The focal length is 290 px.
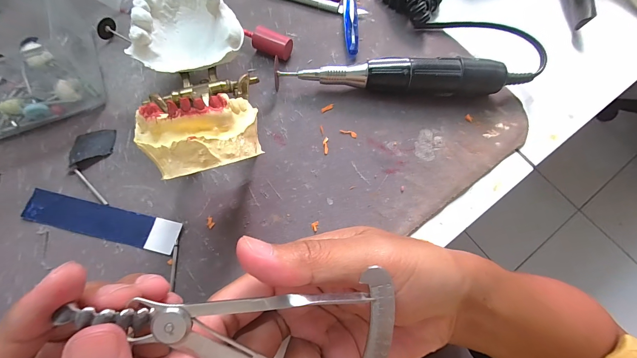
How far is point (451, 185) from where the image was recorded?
207mm

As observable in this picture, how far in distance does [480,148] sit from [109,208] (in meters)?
0.269

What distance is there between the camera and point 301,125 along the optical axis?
0.725 ft

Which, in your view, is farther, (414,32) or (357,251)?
(414,32)

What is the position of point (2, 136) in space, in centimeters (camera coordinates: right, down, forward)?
(-22.2, -3.0, 20.1)

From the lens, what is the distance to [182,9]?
200 millimetres

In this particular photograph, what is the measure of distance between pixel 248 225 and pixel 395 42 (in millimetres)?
202

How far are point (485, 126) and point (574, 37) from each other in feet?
0.466

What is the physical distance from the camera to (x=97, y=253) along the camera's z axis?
0.597 ft

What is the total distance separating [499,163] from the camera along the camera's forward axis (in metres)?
0.218

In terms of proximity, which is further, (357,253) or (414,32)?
(414,32)

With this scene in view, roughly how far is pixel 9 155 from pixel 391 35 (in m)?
0.311

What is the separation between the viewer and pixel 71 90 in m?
0.205

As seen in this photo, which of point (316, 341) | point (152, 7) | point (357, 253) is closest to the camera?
point (357, 253)

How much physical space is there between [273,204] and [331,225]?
42 millimetres

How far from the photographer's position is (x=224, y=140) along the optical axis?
0.450 ft

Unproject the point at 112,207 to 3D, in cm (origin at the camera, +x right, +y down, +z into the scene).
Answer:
(-13.8, 1.9, 19.2)

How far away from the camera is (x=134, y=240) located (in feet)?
0.606

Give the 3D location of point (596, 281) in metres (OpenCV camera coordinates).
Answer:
(1.005, 0.370, 1.035)

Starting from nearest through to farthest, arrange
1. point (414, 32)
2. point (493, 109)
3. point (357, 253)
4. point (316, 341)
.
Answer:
1. point (357, 253)
2. point (316, 341)
3. point (493, 109)
4. point (414, 32)

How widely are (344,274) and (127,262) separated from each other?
14.8 cm

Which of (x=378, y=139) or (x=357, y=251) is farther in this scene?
(x=378, y=139)

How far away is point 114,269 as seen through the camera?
7.09 inches
